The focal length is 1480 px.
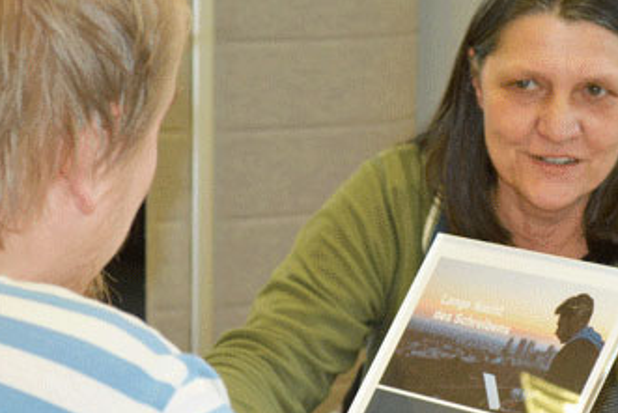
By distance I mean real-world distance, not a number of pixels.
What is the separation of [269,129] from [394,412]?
224 centimetres

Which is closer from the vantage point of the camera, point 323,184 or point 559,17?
point 559,17

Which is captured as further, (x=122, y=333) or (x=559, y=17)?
(x=559, y=17)

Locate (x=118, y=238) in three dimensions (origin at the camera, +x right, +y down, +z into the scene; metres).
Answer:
(-0.13, 0.02, 1.02)

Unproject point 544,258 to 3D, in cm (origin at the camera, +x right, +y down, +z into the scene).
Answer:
(22, 5, 135)

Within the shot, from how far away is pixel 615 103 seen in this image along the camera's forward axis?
6.71 feet

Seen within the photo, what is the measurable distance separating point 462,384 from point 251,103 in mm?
2228

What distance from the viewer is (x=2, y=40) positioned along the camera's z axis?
0.89 m

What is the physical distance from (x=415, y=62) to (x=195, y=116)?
704 mm

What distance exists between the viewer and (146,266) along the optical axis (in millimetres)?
3430

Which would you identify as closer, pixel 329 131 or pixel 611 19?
pixel 611 19

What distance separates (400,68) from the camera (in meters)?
3.77

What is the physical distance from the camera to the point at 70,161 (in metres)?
0.93

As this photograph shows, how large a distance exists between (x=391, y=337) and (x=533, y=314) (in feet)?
0.45

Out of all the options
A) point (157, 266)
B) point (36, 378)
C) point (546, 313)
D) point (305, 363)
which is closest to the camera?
point (36, 378)

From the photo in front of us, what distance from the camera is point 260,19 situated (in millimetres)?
3478

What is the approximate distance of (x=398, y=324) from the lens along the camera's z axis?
137 centimetres

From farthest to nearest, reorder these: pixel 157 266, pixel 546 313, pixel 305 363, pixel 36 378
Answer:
pixel 157 266 > pixel 305 363 > pixel 546 313 > pixel 36 378

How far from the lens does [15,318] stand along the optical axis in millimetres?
792

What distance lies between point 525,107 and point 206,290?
1.55 meters

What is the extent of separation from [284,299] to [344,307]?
0.28 feet

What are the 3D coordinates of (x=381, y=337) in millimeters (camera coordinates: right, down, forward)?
(105, 189, 2131)

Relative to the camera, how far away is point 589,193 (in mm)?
2111
